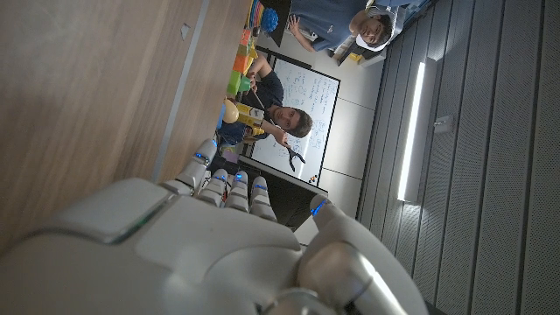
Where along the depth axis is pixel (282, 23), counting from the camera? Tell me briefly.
Close to 0.76 meters.

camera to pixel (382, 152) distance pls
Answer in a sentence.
It's about 2.27 meters away.

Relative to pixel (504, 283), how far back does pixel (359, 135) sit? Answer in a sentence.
My estimate is 1.50 meters.

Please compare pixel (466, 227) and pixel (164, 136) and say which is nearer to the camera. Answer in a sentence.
The closer one is pixel (164, 136).

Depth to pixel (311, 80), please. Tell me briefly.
Around 2.28 meters.

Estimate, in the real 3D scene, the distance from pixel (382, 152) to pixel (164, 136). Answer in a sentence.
They're about 2.46 meters apart.

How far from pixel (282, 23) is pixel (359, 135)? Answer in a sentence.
I'd say 2.10 meters.

